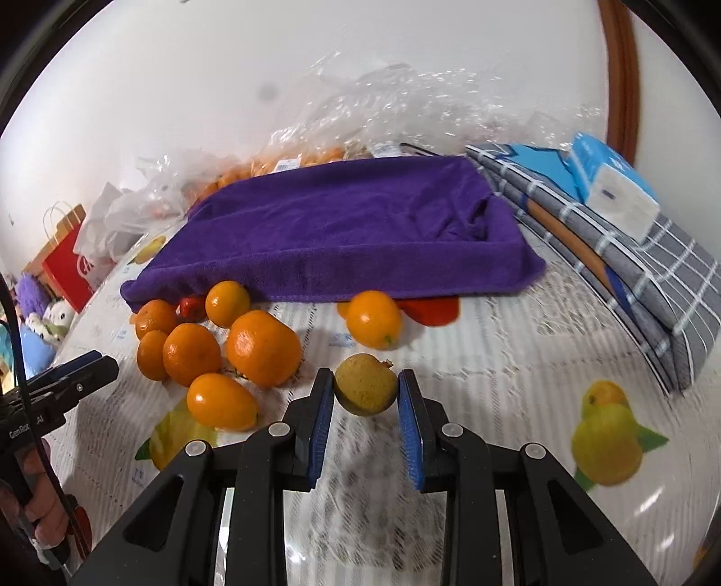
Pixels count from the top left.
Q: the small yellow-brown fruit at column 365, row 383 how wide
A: 2.5 centimetres
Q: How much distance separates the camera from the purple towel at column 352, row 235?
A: 24.5 centimetres
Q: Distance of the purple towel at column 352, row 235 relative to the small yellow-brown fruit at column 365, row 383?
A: 17.0 centimetres
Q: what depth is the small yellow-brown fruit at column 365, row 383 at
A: 10.4 centimetres
